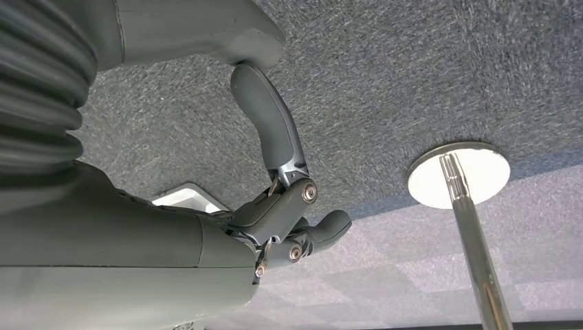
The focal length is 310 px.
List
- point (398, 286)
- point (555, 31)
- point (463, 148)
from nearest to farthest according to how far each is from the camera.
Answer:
point (555, 31), point (463, 148), point (398, 286)

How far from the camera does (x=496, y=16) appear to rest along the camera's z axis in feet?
2.177

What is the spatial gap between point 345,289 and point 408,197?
1216 millimetres

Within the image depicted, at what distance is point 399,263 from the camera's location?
5.641 feet

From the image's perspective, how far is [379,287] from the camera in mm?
2066

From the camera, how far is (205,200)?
4.554 ft

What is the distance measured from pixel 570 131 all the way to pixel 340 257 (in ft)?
3.932

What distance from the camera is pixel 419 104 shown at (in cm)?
86.8

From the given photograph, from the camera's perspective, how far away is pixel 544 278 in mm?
1624

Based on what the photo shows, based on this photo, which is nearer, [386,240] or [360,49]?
[360,49]

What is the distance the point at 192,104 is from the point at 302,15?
473 mm

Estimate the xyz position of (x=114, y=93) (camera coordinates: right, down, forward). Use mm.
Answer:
(-590, -239, 1018)

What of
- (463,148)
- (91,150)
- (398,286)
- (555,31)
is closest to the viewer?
(555,31)

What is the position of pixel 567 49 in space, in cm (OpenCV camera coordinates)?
(63.1, -26.2, 69.6)

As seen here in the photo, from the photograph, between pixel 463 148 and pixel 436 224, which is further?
pixel 436 224

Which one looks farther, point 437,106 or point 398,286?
point 398,286

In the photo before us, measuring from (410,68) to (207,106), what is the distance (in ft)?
2.031

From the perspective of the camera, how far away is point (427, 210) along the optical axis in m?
1.276

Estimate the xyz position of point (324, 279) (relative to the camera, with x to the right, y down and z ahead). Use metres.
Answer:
(0.226, 0.775, 2.066)

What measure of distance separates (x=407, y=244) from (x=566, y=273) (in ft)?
2.740

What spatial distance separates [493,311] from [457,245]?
83.6 cm

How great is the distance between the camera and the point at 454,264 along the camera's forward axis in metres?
1.644

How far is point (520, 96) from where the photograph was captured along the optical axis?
0.802 meters
